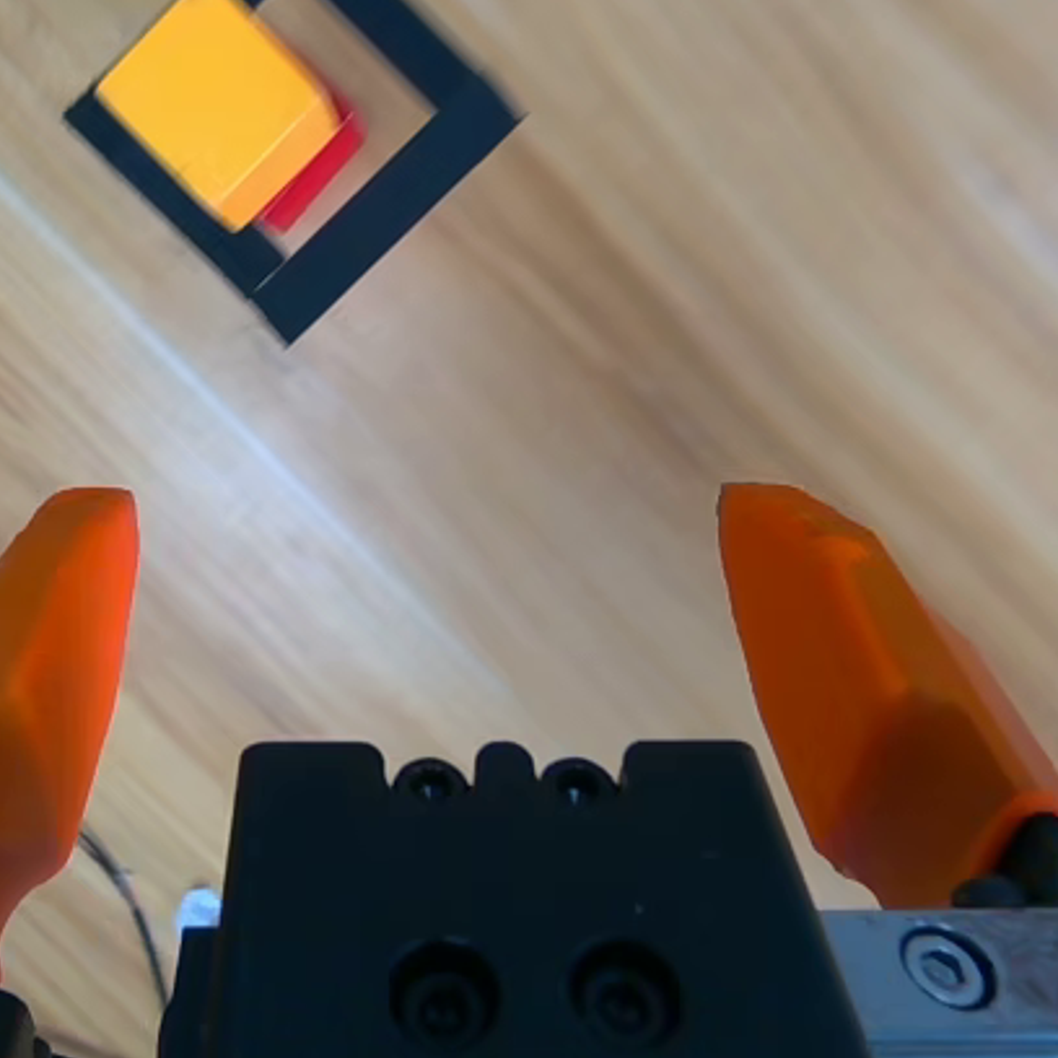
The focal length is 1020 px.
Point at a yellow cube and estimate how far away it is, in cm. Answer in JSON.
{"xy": [208, 92], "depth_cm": 23.9}
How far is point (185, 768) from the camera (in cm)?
34.2
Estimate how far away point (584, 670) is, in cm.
33.3
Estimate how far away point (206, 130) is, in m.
0.240
